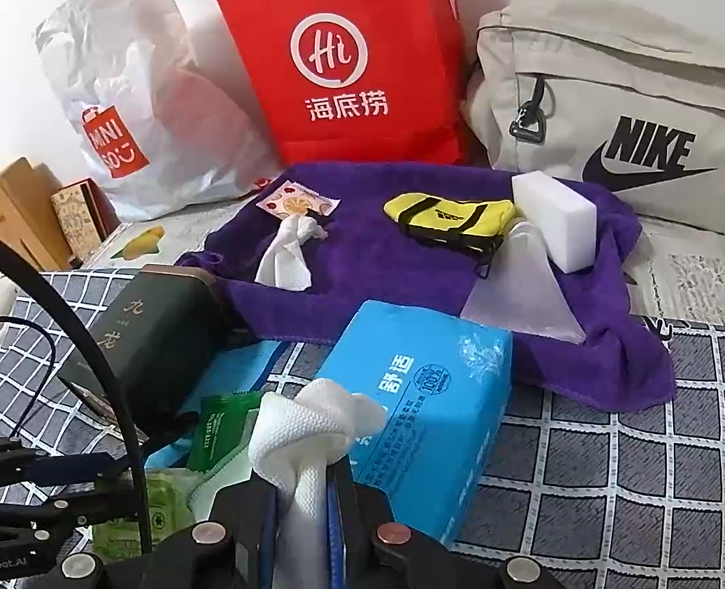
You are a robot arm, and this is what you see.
[request] Straight-line distance, the bed at x=633, y=494 to the white sponge block at x=554, y=218?
[reply] 19.1 cm
[request] Which is closest to the camera between the blue tissue pack at x=423, y=411 and the knotted white cloth at x=313, y=425?
[reply] The knotted white cloth
[request] Work out how far the purple towel at x=396, y=277 is from the spot at x=44, y=173.
[reply] 94.9 cm
